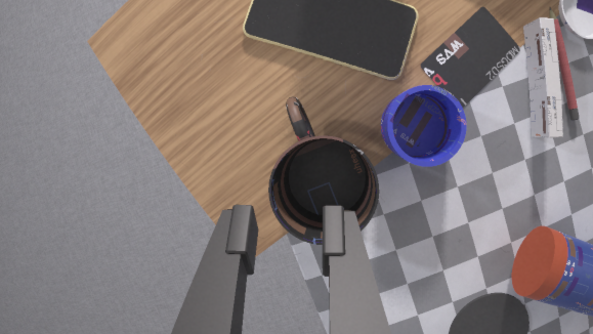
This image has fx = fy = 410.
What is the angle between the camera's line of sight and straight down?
Approximately 8 degrees
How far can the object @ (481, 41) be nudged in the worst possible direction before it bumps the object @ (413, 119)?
Approximately 9 millimetres
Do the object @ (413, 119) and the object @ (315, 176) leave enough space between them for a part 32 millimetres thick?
No
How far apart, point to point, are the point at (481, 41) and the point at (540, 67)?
Approximately 58 millimetres
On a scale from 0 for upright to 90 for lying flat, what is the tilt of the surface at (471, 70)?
Approximately 90 degrees
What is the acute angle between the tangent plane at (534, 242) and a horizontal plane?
Approximately 90 degrees
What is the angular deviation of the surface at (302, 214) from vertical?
Approximately 4 degrees
